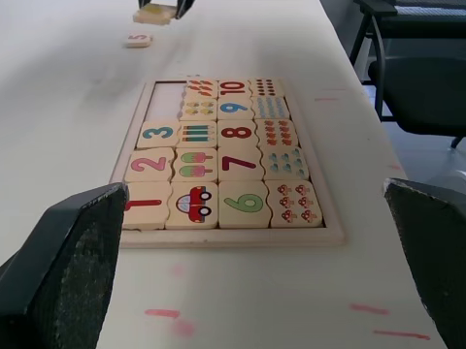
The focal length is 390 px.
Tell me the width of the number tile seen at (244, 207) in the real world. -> The real width of the number tile seen at (244, 207) is roughly 2.7 cm.
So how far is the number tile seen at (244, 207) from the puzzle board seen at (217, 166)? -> Taking depth into account, the number tile seen at (244, 207) and the puzzle board seen at (217, 166) are 4.0 cm apart.
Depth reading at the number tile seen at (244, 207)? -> The depth at the number tile seen at (244, 207) is 21.2 cm.
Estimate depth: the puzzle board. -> In camera coordinates, the puzzle board has a depth of 24.2 cm.
